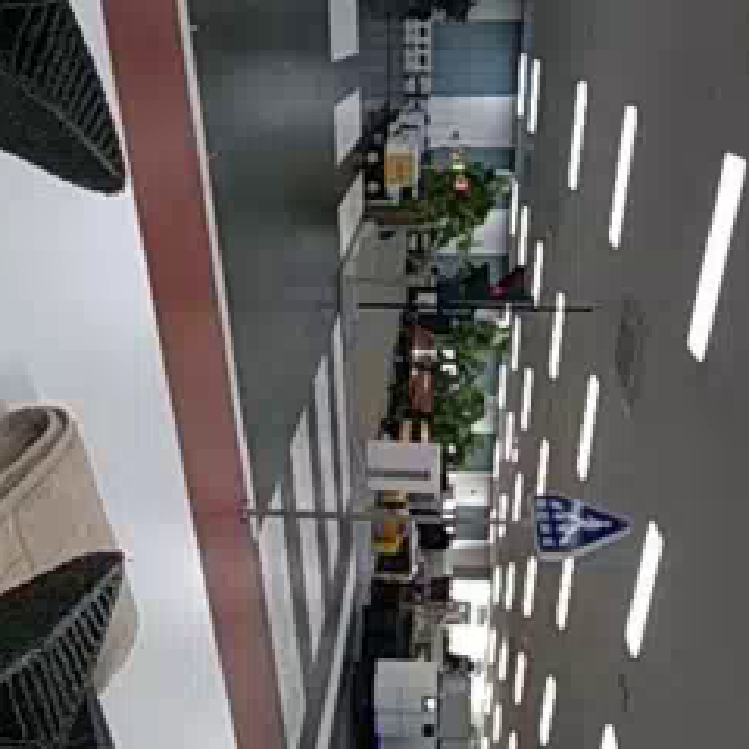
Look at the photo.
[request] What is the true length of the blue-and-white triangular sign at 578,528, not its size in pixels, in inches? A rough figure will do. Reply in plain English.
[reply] The actual length of the blue-and-white triangular sign at 578,528 is close to 18 in.
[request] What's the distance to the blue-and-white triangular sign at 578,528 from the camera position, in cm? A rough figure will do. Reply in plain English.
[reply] The blue-and-white triangular sign at 578,528 has a depth from the camera of 337 cm.
